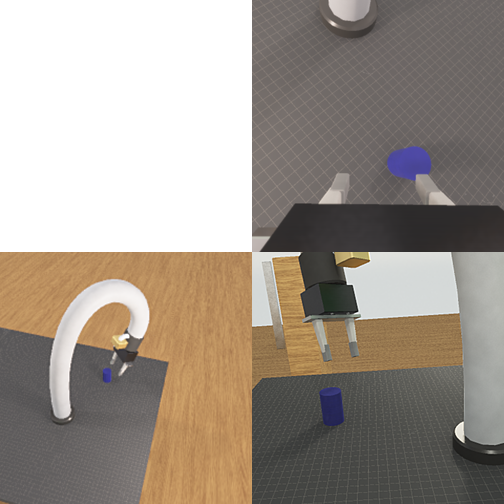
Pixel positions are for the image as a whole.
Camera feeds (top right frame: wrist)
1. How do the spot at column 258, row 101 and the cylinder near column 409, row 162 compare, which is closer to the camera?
The cylinder near column 409, row 162 is in front.
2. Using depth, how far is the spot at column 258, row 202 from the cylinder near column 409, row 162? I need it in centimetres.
Best guess: 17.6 cm.
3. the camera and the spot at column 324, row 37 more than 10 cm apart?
Yes
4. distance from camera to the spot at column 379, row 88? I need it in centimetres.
26.3 cm from the camera.
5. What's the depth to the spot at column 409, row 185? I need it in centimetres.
Depth: 24.4 cm.
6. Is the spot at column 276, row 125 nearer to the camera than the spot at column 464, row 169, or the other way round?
It looks like the spot at column 276, row 125 is nearer.
